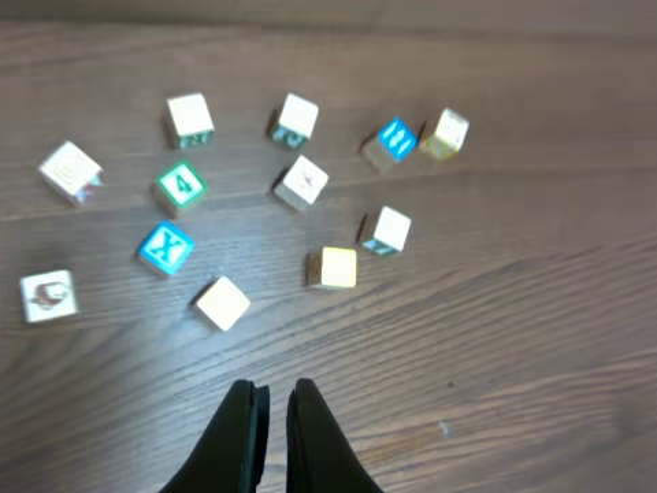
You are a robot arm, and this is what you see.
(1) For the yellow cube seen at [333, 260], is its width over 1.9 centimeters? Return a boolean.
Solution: True
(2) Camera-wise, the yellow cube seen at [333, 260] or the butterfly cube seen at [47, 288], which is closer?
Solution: The butterfly cube.
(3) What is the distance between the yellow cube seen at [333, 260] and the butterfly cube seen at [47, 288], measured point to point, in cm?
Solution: 21.4 centimeters.
